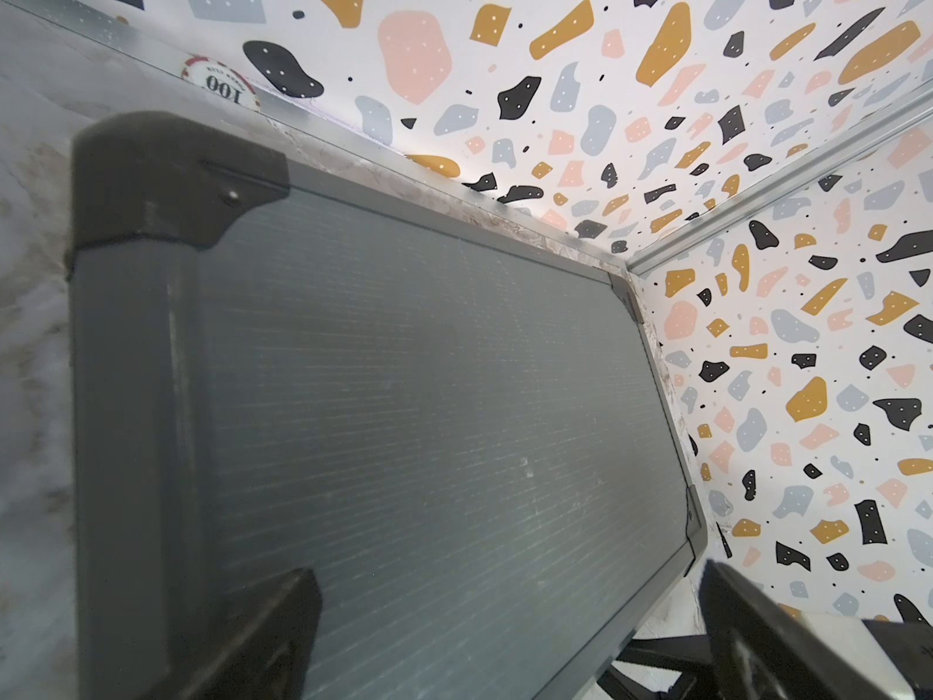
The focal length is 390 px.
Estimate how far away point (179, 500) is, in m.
0.085
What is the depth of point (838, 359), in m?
0.526
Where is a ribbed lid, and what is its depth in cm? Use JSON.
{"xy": [441, 395], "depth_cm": 14.5}
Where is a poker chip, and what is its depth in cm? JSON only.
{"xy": [223, 86], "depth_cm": 23.9}
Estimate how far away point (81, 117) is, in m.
0.175
